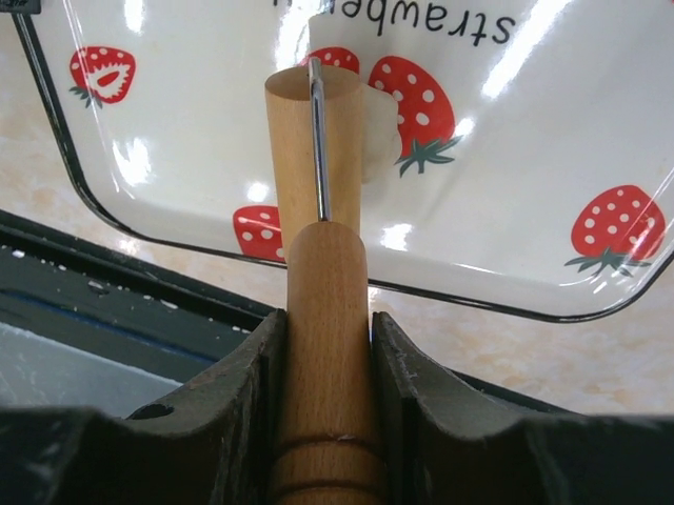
How far is the white tray near x=550, y=158 from where the picture was taken, in millimetres? Roughly is fine. Number only. 237
Which of point x=395, y=238 and point x=387, y=74 is at the greater distance from the camera? point x=395, y=238
Point x=155, y=388 and point x=339, y=411: which is further from the camera? point x=155, y=388
How far is point x=589, y=133 from me, looking through this camera, in millimetres? Roughly is fine. Number only. 224
How far apart are the white tray near x=550, y=158 and point x=155, y=388 in real space, point to point, in millimetres? Roughly is fine. Number only. 430
Compute the depth of point x=86, y=351 in camera coordinates. Give it in millimetres. Roughly is fine. Number only. 451
What depth does the camera see point x=494, y=57 at, in millimetres? Roughly is fine. Number only. 209
